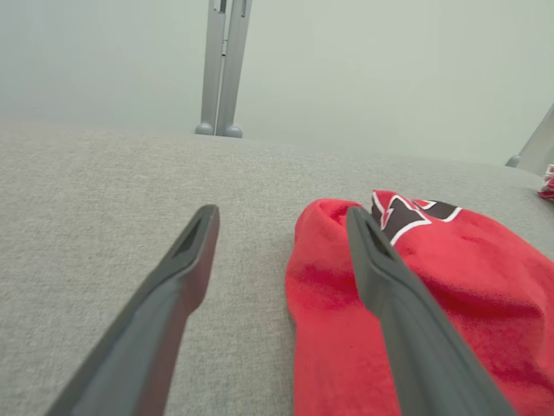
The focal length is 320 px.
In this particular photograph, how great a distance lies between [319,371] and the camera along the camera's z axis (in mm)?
154

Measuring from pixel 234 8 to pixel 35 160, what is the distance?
1.546ft

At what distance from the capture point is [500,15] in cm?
71.7

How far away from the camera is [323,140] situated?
2.668 ft

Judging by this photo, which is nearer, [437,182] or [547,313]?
[547,313]

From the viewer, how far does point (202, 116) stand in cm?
70.3

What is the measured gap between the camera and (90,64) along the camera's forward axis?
1.924 feet

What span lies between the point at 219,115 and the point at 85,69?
0.275 meters

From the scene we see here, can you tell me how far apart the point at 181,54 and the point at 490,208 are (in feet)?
1.931

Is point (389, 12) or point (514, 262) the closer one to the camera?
point (514, 262)

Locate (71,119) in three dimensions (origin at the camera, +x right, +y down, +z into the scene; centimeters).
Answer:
(-42.7, -18.4, 64.0)

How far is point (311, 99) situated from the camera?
0.739m

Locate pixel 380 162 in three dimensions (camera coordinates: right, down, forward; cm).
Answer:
(14.5, -6.5, 44.1)

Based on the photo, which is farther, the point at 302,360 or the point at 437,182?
the point at 437,182

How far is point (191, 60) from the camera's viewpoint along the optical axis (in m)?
0.623

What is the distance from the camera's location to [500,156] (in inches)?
40.31

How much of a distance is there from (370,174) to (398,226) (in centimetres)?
23.3

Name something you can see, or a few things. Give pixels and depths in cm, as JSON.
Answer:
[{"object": "garment", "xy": [467, 301], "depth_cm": 14.6}]
